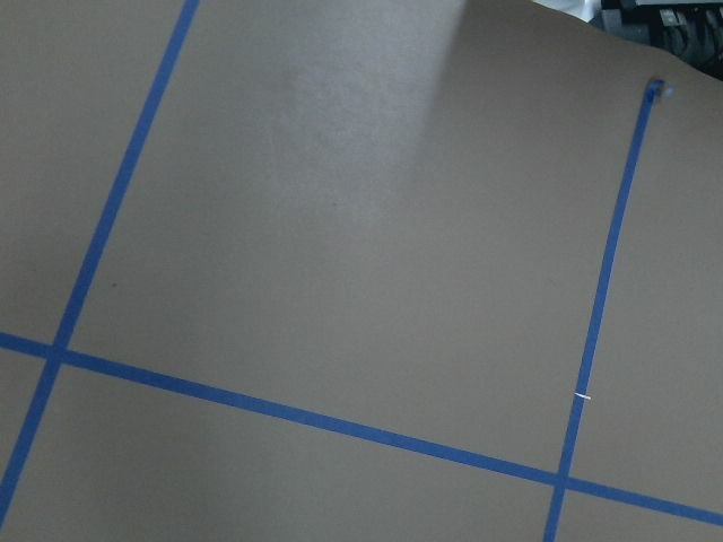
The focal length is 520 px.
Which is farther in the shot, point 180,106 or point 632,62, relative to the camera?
point 632,62

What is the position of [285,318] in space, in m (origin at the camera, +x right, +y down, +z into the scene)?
(-0.059, 0.038, 0.398)

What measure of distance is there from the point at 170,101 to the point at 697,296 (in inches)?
18.79

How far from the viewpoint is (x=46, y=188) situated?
1.231ft

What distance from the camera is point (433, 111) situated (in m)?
0.437

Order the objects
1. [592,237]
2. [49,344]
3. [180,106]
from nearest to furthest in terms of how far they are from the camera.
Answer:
1. [49,344]
2. [180,106]
3. [592,237]

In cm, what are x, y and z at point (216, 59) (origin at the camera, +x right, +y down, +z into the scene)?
(-11.4, -16.4, 40.7)

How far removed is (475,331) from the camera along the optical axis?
1.395 feet

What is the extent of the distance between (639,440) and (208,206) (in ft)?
1.328

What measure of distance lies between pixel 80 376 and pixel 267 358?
0.129 metres

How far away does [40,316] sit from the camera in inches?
14.41

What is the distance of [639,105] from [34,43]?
1.653ft

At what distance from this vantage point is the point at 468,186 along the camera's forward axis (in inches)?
17.18

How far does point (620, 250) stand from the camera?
457 millimetres

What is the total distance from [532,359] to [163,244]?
0.306 metres

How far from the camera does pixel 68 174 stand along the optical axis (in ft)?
1.243

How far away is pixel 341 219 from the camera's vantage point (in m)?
0.413

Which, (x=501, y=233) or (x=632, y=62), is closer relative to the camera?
(x=501, y=233)

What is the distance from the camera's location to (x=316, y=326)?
40.2 cm

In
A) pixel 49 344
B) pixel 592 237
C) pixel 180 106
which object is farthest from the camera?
pixel 592 237

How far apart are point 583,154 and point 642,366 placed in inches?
7.54

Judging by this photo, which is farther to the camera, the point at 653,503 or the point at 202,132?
the point at 653,503

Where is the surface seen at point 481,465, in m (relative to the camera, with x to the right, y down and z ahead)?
(0.094, 0.156, 0.415)
